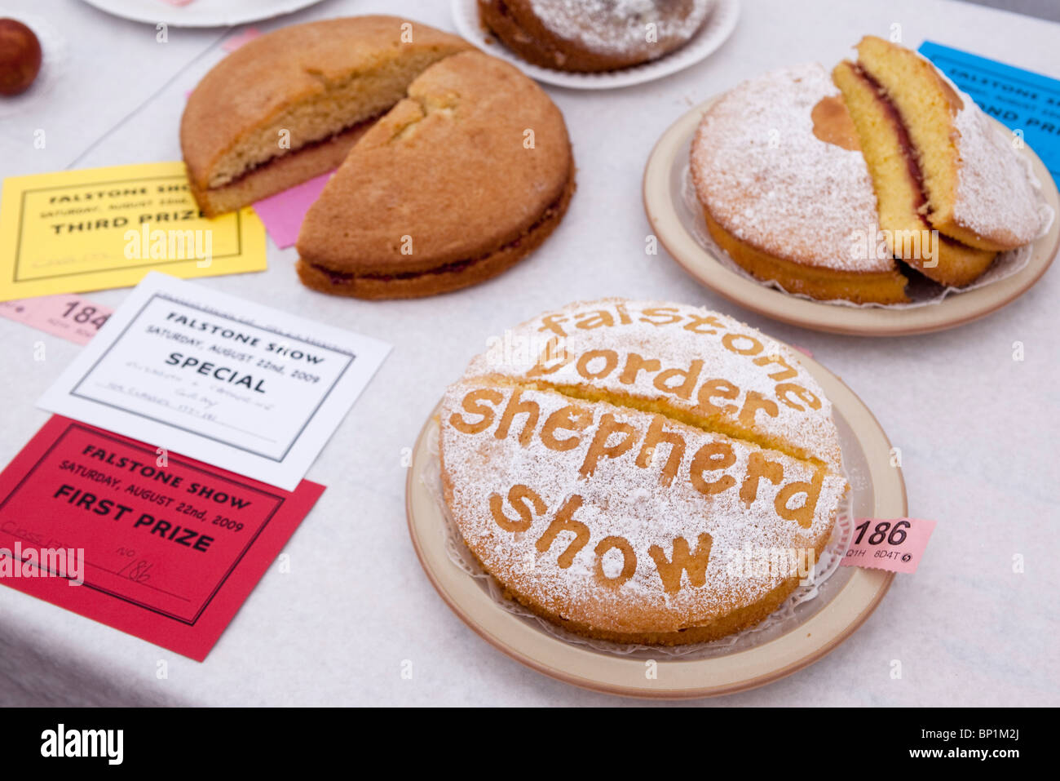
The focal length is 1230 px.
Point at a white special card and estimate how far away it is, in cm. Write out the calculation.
Pixel: (216, 380)
Edges: (67, 367), (359, 392)
Apparent span = sqrt((359 - 67)^2 + (392 - 367)^2) = 293 px
Actual span: about 16.8 cm
Depth = focal length * actual span / apparent span = 1230 * 16.8 / 293 = 70.5 cm
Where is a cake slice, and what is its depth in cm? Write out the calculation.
Pixel: (299, 103)
Edges: (189, 169), (428, 27)
Apparent span = sqrt((428 - 189)^2 + (169 - 27)^2) = 278 px
Actual span: about 18.6 cm
Depth = focal length * actual span / apparent span = 1230 * 18.6 / 278 = 82.3 cm
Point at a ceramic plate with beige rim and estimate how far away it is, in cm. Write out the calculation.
Pixel: (710, 659)
Edges: (460, 617), (893, 574)
Apparent span = sqrt((893 - 460)^2 + (617 - 574)^2) = 435 px
Actual span: about 19.9 cm
Depth = focal length * actual span / apparent span = 1230 * 19.9 / 435 = 56.3 cm
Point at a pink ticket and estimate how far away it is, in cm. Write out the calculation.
Pixel: (889, 543)
Edges: (847, 551), (929, 536)
Apparent span = sqrt((929 - 847)^2 + (551 - 536)^2) = 83 px
Actual span: about 3.9 cm
Depth = focal length * actual span / apparent span = 1230 * 3.9 / 83 = 57.8 cm
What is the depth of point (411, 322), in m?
0.744
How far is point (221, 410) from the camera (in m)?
0.688
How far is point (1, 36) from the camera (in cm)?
84.2
